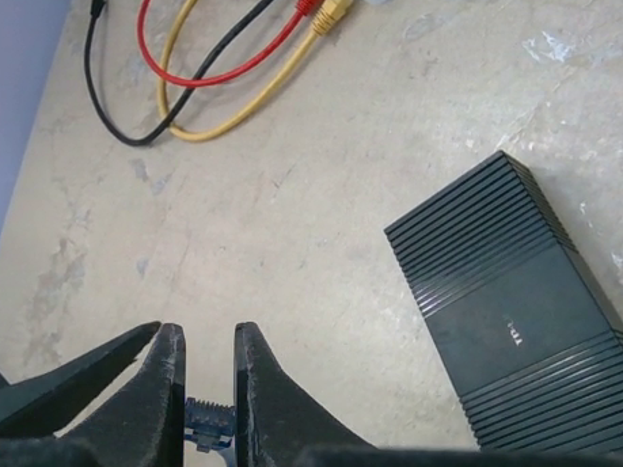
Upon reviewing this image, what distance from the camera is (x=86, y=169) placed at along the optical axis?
0.585 metres

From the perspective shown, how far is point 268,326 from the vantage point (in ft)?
1.222

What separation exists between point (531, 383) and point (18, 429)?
0.193 metres

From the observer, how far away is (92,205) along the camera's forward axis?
21.98 inches

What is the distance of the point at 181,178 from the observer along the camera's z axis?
47.1cm

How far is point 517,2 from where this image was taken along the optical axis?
321 mm

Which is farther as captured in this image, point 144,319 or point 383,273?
point 144,319

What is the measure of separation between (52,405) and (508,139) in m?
0.239

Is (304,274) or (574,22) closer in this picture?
(574,22)

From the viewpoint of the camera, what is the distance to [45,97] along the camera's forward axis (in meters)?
0.706

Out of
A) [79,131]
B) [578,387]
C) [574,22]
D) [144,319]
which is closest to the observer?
[578,387]

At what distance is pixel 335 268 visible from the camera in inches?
13.78

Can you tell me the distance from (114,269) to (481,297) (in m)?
0.344

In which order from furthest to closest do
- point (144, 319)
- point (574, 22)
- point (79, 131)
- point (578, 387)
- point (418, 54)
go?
1. point (79, 131)
2. point (144, 319)
3. point (418, 54)
4. point (574, 22)
5. point (578, 387)

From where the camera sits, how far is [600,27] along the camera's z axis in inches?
11.45

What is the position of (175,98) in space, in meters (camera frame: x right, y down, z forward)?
(-0.118, -0.116, 0.505)

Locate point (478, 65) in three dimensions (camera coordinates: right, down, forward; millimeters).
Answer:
(84, -85, 325)

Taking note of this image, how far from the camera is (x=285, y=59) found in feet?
1.389

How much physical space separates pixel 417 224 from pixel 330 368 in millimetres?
99

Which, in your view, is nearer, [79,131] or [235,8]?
[235,8]

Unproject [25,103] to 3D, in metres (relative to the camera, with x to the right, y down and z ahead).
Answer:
(-0.374, -0.171, 0.734)

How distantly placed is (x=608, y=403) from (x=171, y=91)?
411 mm

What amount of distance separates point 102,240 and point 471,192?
36.6 centimetres
